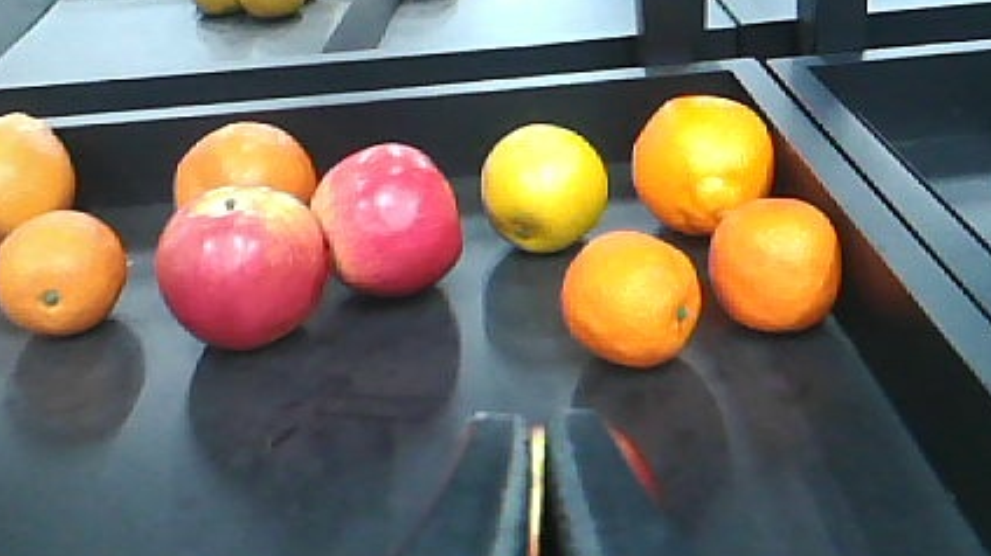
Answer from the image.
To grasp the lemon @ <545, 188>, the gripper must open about 8.1 centimetres.
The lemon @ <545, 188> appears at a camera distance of 73.4 centimetres.
